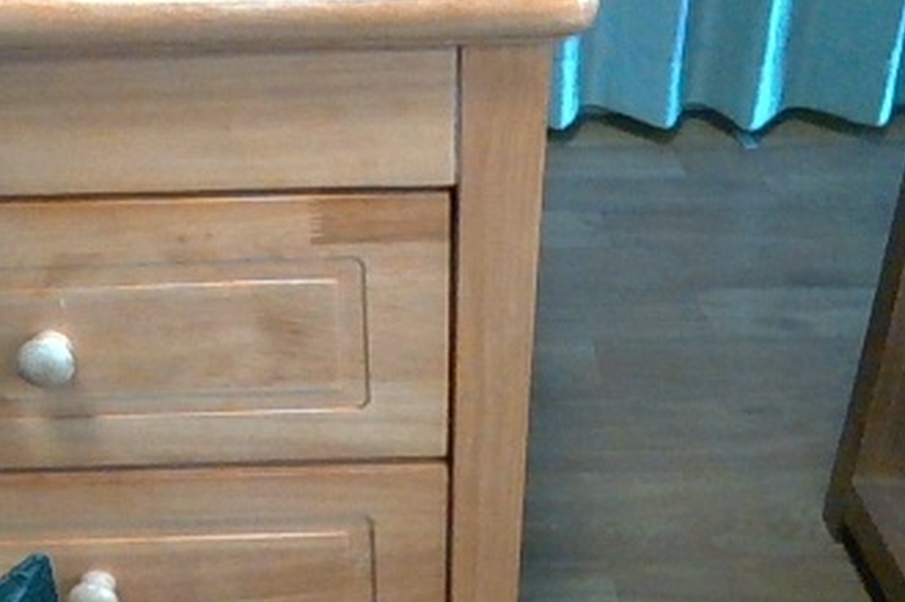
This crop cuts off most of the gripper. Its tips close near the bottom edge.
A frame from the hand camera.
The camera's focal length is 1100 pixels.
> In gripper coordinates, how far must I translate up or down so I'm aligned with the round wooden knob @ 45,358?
down 18.4 cm
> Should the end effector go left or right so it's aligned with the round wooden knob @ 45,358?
left
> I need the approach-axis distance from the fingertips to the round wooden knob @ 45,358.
roughly 34.4 cm
